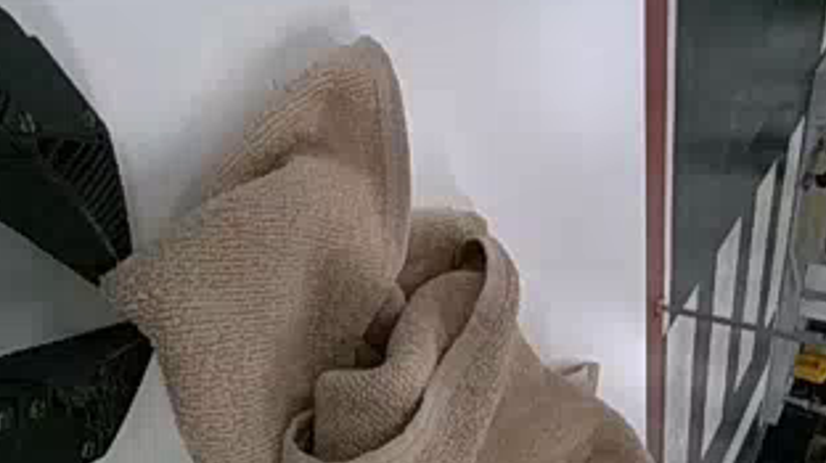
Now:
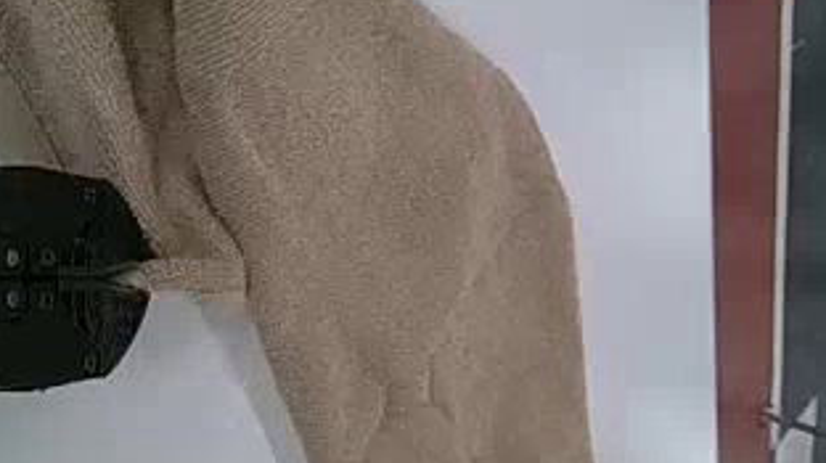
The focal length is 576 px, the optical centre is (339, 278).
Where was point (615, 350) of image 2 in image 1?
[562, 289]
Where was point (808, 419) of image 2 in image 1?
[691, 305]
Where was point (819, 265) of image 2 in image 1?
[701, 165]
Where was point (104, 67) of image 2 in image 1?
moved
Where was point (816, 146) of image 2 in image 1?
[698, 51]
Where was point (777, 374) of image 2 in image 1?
[667, 268]
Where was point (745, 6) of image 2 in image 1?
out of view
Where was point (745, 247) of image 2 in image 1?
hidden
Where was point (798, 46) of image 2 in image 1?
out of view
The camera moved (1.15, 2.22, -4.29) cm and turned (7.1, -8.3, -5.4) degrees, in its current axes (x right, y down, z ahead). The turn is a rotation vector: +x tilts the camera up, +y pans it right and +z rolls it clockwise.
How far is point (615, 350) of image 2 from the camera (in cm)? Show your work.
In image 1: (562, 289)
Lens distortion: small
Corrected for the turn = (562, 289) rotated by (-7.1, 8.3, 5.4) degrees = (662, 391)
Disparity in x = 662 − 615 = 47 px
Pixels from centre = 662 − 339 = 323 px
Depth = (focal length × move right − pixels from centre × move ahead) / disparity = (576 × 1.15 − 323 × (-4.29)) / 47 = (662.4 − (-1385.67)) / 47 = 2048.07 / 47 = 43.6 cm
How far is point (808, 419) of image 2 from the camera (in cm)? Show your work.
In image 1: (691, 305)
Lens distortion: small
Corrected for the turn = (691, 305) rotated by (-7.1, 8.3, 5.4) degrees = (817, 426)
Disparity in x = 817 − 808 = 9 px, too small to triangulate
Depth ≈ 348.6 cm
